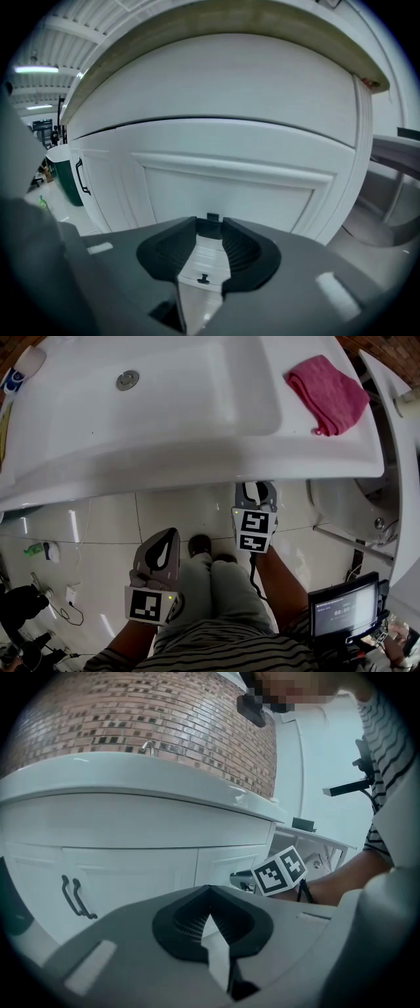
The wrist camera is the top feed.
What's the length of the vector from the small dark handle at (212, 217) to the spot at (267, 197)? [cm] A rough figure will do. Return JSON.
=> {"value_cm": 7}
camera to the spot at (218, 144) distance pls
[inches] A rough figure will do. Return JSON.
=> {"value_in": 3}
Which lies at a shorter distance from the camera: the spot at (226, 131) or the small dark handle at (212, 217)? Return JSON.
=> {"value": "spot at (226, 131)"}
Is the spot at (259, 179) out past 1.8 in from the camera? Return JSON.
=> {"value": true}
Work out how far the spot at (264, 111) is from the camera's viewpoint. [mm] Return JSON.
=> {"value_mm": 64}
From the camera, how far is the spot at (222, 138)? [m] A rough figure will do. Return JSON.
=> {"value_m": 0.07}
